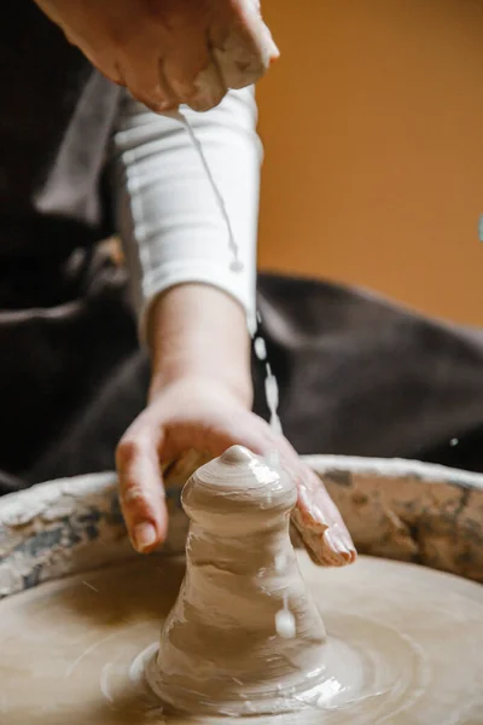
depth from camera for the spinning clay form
90.6 cm
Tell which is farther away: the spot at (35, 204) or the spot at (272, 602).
the spot at (35, 204)
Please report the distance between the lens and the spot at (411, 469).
112.4 cm
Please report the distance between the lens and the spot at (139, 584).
109.2 cm
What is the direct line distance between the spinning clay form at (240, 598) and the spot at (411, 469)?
26.5 cm
